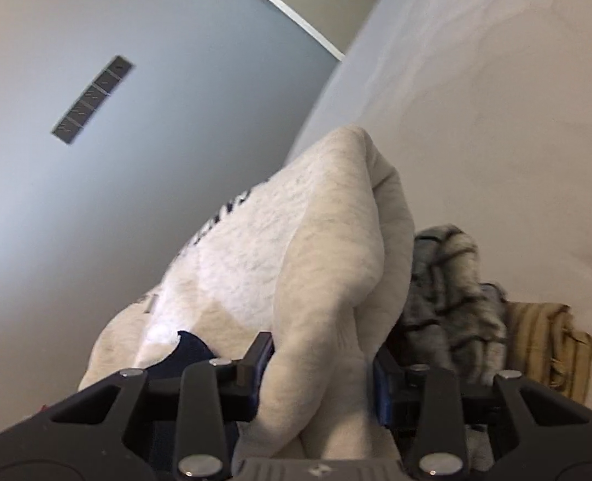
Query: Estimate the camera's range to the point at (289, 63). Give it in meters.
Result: 1.835
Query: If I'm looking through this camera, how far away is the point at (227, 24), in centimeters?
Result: 167.5
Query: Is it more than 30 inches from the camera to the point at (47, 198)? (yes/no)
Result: yes
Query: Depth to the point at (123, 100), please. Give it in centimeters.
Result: 143.2
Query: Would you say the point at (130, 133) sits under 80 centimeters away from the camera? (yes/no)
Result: no
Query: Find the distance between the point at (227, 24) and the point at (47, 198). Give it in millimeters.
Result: 1099
